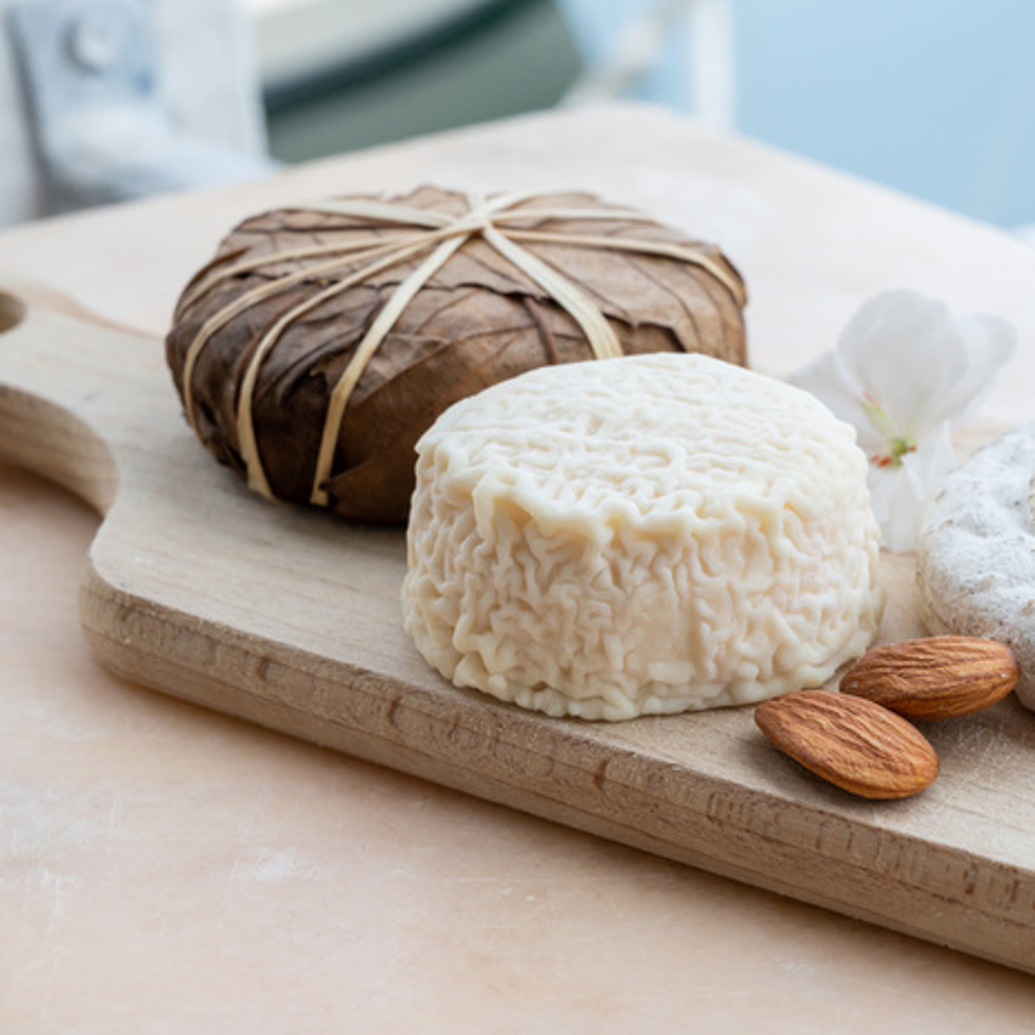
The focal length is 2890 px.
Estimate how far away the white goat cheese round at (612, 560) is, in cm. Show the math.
Edges: (405, 535), (880, 535)
True span ≈ 6.0 cm
Span in the image = 880 − 405 = 475 px
Distance from the camera = focal length × true span / span in the image = 2890 × 6.0 / 475 = 36.5 cm
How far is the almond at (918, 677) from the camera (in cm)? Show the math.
Edges: (841, 679), (1019, 677)
True span ≈ 2.2 cm
Span in the image = √((1019 − 841)² + (679 − 677)²) = 178 px
Distance from the camera = focal length × true span / span in the image = 2890 × 2.2 / 178 = 35.7 cm
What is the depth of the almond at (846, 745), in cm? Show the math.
Edges: (758, 704), (925, 791)
True span ≈ 2.3 cm
Span in the image = √((925 − 758)² + (791 − 704)²) = 188 px
Distance from the camera = focal length × true span / span in the image = 2890 × 2.3 / 188 = 35.4 cm
